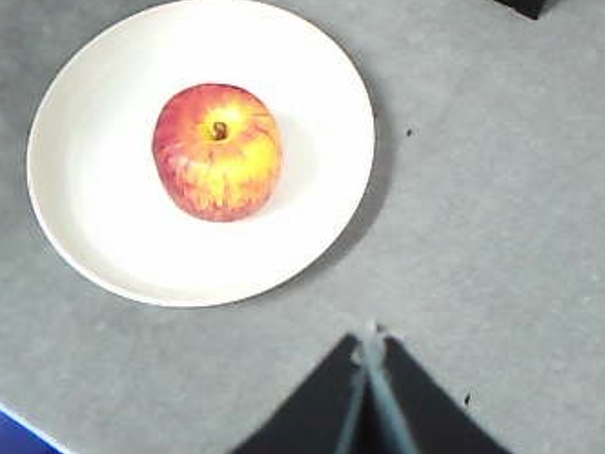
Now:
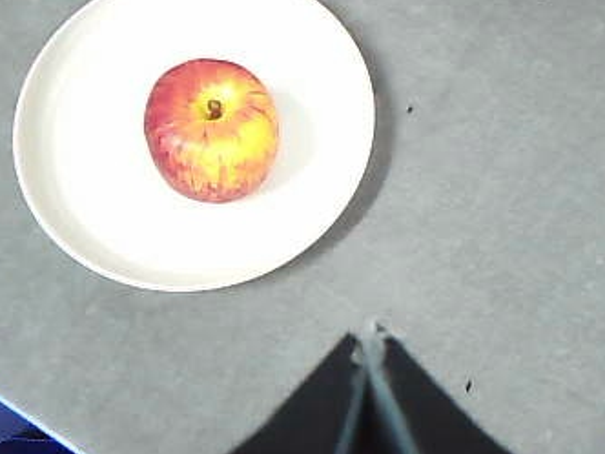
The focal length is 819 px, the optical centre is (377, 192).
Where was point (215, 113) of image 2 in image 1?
[221, 135]
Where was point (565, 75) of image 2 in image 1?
[559, 99]
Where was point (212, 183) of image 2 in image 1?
[217, 201]
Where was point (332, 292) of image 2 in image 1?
[334, 308]
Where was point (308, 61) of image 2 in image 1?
[311, 86]
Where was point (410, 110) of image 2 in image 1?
[409, 133]
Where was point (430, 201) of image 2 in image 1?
[429, 220]
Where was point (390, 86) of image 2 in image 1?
[390, 110]
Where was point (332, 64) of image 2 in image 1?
[333, 89]
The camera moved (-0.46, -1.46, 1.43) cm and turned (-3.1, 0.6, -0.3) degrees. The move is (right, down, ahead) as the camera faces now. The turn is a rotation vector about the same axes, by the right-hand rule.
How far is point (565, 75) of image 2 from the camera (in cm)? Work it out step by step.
In image 1: (559, 99)
Lens distortion: small
With the camera's turn undone = (559, 99) rotated by (3.1, -0.6, 0.3) degrees = (552, 55)
Parallax in y = 55 - 75 = -20 px
Pixels from centre = 55 - 192 = -137 px
Depth = (focal length * move down - pixels from centre * move ahead) / parallax = (819 * (-1.46) - (-137) * 1.43) / (-20) = (-1195.74 - (-195.91)) / (-20) = -999.83 / (-20) = 50.0 cm
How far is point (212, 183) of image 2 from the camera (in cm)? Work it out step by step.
In image 1: (217, 201)
Lens distortion: small
With the camera's turn undone = (217, 201) rotated by (3.1, -0.6, 0.3) degrees = (208, 156)
Parallax in y = 156 - 183 = -27 px
Pixels from centre = 156 - 192 = -36 px
Depth = (focal length * move down - pixels from centre * move ahead) / parallax = (819 * (-1.46) - (-36) * 1.43) / (-27) = (-1195.74 - (-51.48)) / (-27) = -1144.26 / (-27) = 42.4 cm
